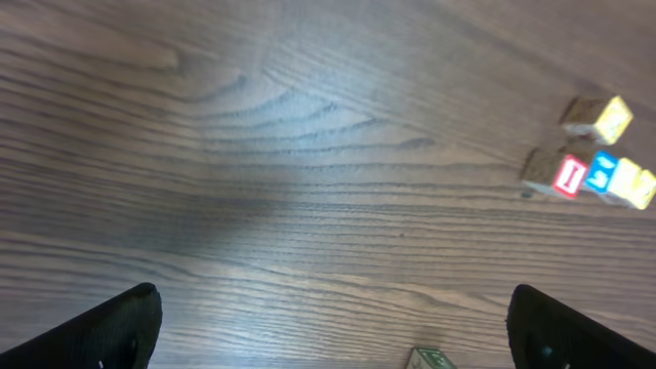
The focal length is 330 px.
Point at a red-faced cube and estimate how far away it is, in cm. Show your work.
Pixel: (555, 174)
Edges: (549, 193), (562, 153)
Span in pixels = sqrt((562 - 549)^2 + (193 - 153)^2) = 42 px
True span: about 3.5 cm
Depth = focal length * true span / span in pixels = 330 * 3.5 / 42 = 27.5 cm
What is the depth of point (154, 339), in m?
0.090
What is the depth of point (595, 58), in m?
0.293
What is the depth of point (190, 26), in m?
0.191
